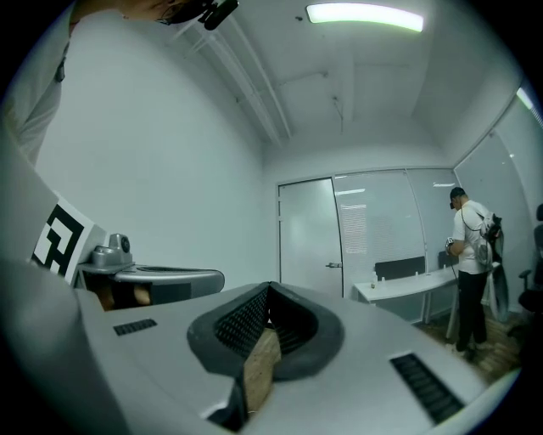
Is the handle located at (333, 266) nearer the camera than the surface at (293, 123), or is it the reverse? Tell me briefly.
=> The handle located at (333, 266) is closer.
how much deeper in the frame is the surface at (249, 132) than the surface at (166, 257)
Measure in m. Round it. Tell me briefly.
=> I'd say 1.3 m.
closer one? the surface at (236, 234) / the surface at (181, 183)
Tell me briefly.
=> The nearer one is the surface at (181, 183).
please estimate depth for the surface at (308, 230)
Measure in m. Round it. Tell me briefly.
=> Approximately 1.8 m.
